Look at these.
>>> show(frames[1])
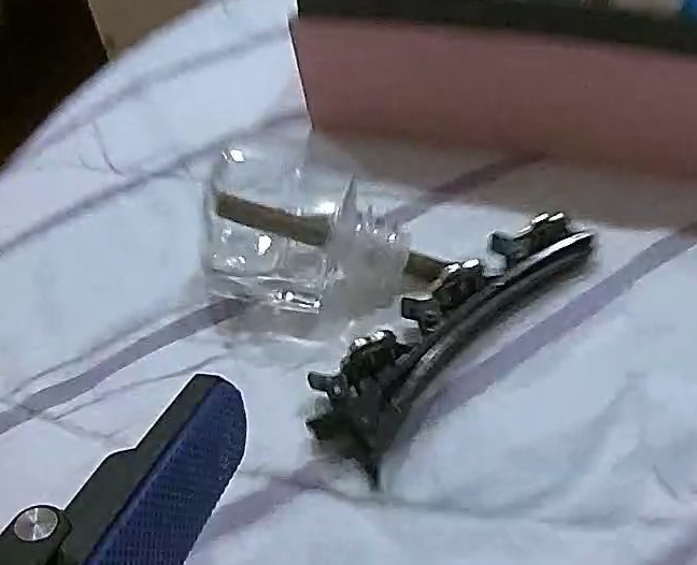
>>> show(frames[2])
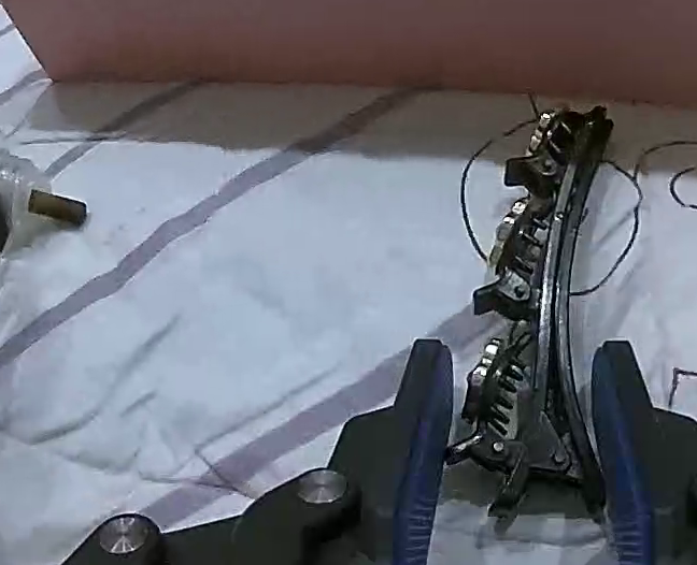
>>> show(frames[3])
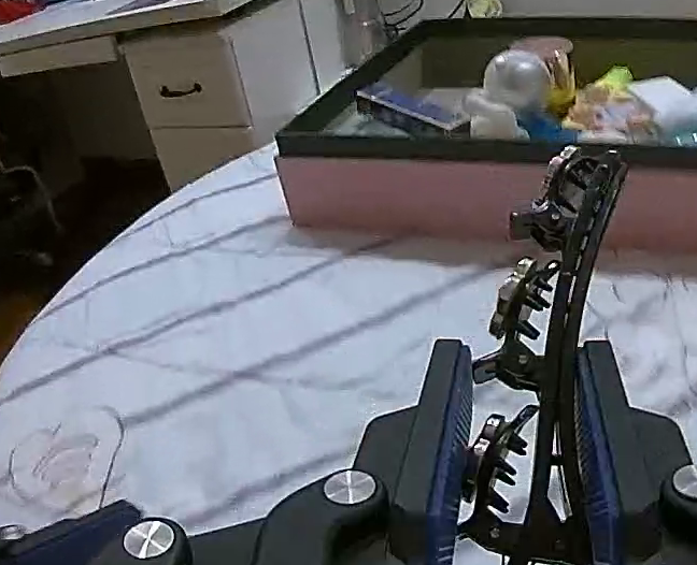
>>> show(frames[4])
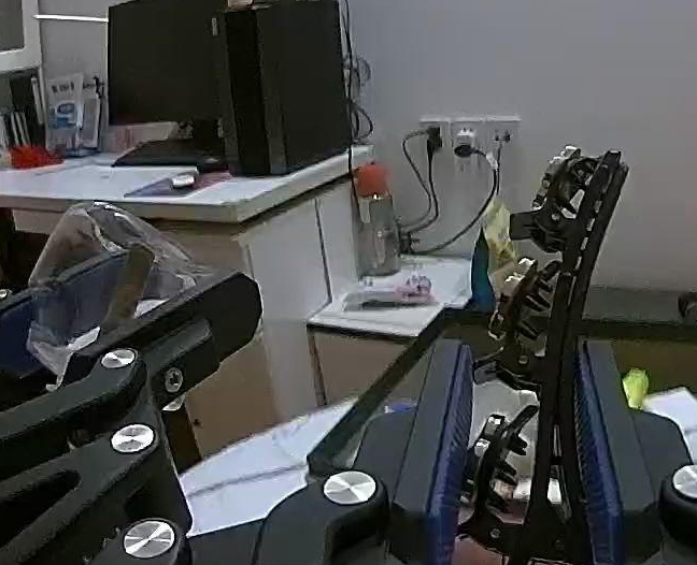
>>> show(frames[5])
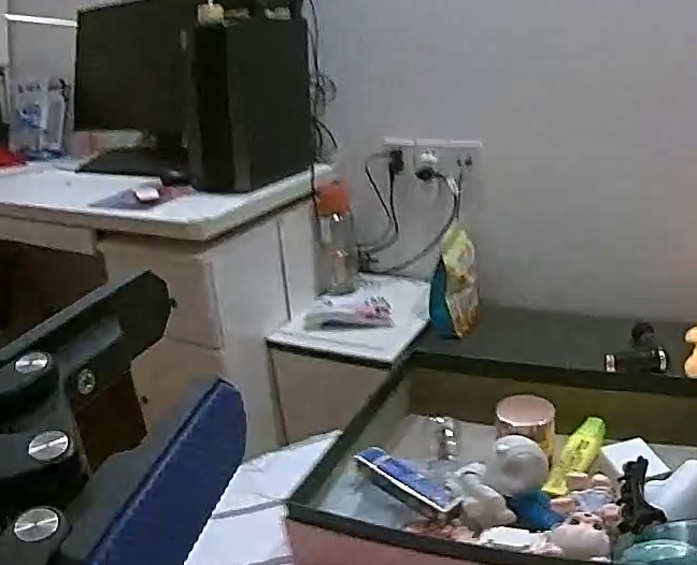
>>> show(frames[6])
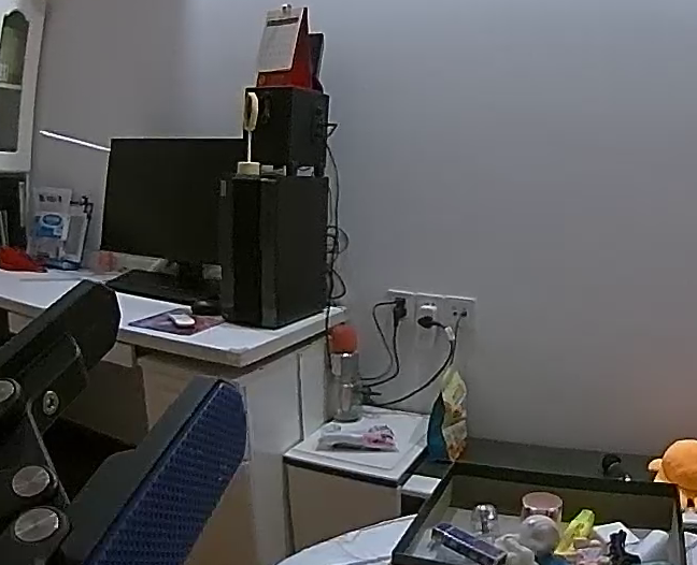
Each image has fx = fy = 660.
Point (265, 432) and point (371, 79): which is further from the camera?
point (371, 79)

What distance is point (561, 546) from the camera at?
0.657 meters

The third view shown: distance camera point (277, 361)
0.298 meters

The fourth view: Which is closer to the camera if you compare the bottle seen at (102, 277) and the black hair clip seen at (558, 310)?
the black hair clip

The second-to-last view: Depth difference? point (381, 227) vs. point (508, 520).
1.197 meters

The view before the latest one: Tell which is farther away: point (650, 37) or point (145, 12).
point (145, 12)

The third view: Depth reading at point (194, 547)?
0.080 meters

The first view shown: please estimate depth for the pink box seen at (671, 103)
0.170 meters

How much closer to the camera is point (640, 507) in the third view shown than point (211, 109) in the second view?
0.122 meters

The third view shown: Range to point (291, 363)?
0.296 meters

